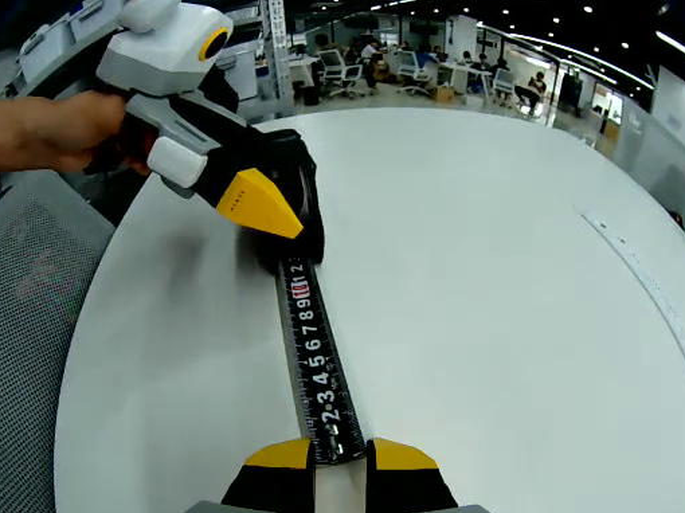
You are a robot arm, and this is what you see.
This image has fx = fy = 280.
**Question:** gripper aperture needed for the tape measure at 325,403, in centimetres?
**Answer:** Just about 2 cm.

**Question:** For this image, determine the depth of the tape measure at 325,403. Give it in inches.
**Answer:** Its depth is about 5 in.

